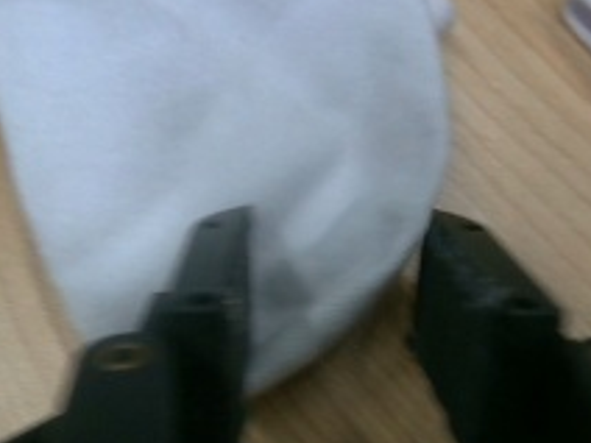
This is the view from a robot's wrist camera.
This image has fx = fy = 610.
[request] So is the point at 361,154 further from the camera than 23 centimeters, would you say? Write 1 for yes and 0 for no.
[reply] 0
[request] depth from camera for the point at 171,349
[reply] 6.8 centimeters.
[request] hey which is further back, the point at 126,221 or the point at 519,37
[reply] The point at 519,37.
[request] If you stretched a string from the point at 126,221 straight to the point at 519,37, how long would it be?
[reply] 9.5 centimeters.
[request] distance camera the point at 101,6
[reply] 10.0 centimeters.
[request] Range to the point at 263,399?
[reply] 10.3 centimeters.
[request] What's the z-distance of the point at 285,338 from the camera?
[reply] 9.1 centimeters.
